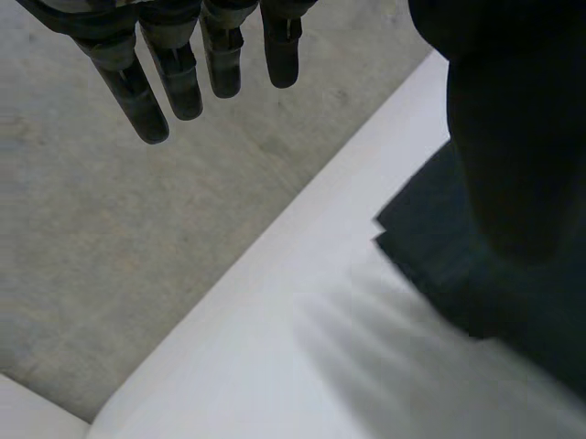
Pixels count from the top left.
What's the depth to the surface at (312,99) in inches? 27.9 inches.
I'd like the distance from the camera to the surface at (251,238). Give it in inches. 27.5 inches.
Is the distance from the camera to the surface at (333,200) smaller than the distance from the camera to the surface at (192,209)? Yes.
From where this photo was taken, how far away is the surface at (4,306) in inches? 22.8 inches.
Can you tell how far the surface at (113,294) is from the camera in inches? 24.8 inches.
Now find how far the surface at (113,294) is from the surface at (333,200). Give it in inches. 16.5 inches.
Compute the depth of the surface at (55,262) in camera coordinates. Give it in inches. 23.4 inches.
